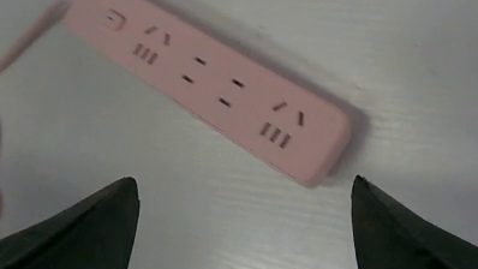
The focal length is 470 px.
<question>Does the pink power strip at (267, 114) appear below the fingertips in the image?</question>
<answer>No</answer>
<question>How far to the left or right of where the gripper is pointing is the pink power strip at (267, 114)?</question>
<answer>Right 0.3 inches</answer>
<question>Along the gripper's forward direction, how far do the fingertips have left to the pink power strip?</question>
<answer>3.5 inches</answer>
